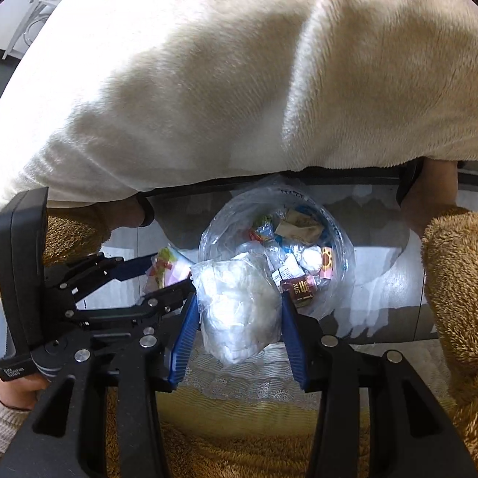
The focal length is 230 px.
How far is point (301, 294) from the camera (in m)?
0.421
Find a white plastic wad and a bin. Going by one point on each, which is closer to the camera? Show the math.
White plastic wad: pixel (239, 309), depth ≈ 11.2 cm
Bin: pixel (339, 239), depth ≈ 31.7 cm
Comparison: 11.2 < 31.7
Answer: white plastic wad
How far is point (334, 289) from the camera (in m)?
0.322
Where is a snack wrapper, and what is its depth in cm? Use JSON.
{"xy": [166, 270], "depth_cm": 18.4}
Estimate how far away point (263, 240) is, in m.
0.491
